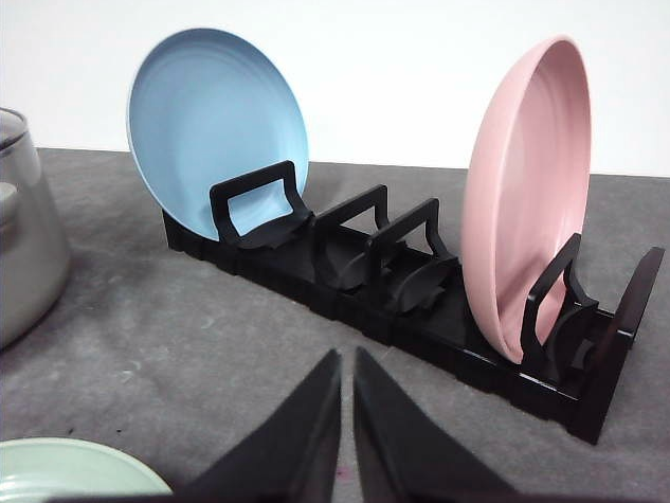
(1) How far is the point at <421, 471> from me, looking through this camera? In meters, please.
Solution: Approximately 0.071 m.
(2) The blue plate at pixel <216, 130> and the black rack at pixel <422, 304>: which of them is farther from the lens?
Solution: That's the blue plate.
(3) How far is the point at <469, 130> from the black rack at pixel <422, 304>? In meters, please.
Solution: Somewhere around 0.389 m.
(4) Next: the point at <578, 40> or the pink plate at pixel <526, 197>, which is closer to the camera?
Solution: The closer one is the pink plate at pixel <526, 197>.
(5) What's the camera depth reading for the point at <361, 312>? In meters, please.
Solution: Roughly 0.355 m.
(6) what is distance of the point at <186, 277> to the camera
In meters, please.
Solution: About 0.432 m from the camera.
